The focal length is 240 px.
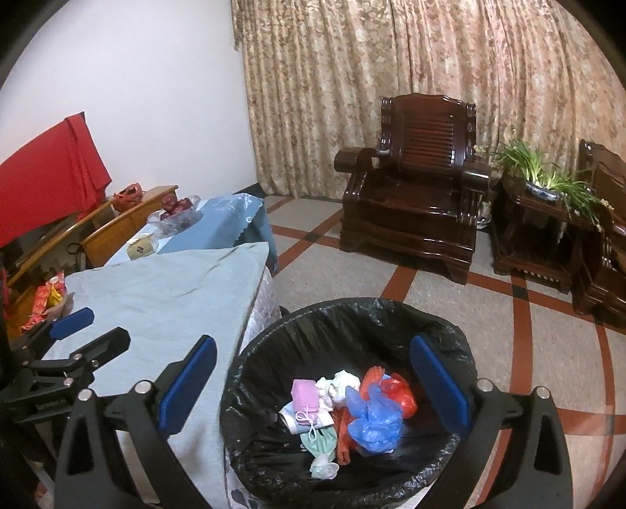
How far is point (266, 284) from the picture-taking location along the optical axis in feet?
1.823

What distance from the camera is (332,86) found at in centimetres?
169.3

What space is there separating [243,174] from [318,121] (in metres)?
1.049

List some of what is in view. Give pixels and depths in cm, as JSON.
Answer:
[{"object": "pink packet", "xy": [305, 394], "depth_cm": 36.7}, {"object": "dark wooden armchair", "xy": [415, 188], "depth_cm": 141.0}, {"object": "black liner", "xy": [352, 309], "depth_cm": 40.3}, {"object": "red bag", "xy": [401, 396], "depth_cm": 30.1}, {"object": "blue plastic bag", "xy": [374, 419], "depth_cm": 25.8}, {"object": "face mask", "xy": [319, 439], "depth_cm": 33.0}]

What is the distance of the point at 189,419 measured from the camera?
27.0 cm

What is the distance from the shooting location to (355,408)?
28.5 cm

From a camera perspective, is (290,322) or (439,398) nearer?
(439,398)

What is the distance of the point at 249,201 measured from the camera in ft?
3.782

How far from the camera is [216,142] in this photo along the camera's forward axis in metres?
2.075

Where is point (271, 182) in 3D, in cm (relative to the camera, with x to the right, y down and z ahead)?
(-47.6, -97.3, 262.3)

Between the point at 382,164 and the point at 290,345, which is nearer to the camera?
the point at 290,345

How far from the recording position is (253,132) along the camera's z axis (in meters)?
2.377

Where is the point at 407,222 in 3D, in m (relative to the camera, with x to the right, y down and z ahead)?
(0.493, -0.233, 1.173)

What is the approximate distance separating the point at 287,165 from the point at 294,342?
2.328 metres

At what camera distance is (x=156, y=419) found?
56 millimetres

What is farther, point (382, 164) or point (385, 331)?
point (382, 164)

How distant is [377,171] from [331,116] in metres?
0.899

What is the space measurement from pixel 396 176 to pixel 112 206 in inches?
88.06
